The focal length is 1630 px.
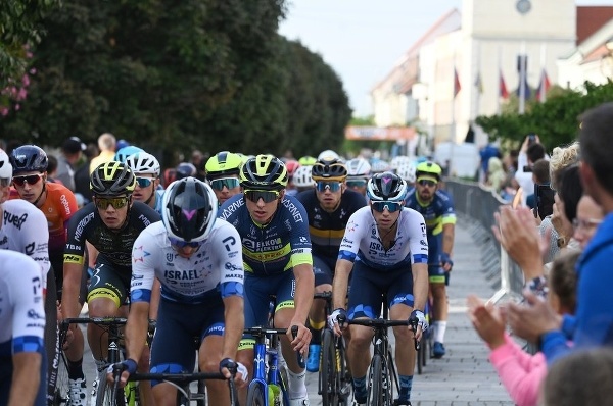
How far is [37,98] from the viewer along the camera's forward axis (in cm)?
3275

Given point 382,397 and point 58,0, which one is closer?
point 382,397

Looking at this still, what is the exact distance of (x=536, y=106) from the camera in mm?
26672

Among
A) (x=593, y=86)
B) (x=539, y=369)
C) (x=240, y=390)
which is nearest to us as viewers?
(x=539, y=369)

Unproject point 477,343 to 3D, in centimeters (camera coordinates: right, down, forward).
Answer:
(193, 158, 1834)

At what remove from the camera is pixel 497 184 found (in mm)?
35812

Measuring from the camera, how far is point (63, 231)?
1151 cm

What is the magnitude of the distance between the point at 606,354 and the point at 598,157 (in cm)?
68

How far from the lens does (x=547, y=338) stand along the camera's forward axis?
4719mm

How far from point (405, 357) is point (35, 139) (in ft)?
75.9

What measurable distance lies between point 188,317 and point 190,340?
122 millimetres

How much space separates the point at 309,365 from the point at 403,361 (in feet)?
12.0

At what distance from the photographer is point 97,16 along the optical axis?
34844mm

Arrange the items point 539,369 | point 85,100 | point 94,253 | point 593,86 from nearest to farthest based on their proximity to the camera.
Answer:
point 539,369 < point 94,253 < point 593,86 < point 85,100

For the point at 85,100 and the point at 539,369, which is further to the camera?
the point at 85,100

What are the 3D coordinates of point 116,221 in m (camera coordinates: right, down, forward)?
(-1.18, 0.12, 10.10)

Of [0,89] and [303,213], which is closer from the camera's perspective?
[303,213]

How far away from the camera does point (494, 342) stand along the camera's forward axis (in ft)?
16.4

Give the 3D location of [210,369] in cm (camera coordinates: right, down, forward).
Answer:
(-49, 85, 829)

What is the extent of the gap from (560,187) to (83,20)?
2920 cm

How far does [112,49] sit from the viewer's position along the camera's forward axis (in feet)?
121

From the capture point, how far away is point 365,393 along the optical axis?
1121 centimetres

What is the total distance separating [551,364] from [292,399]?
652 cm
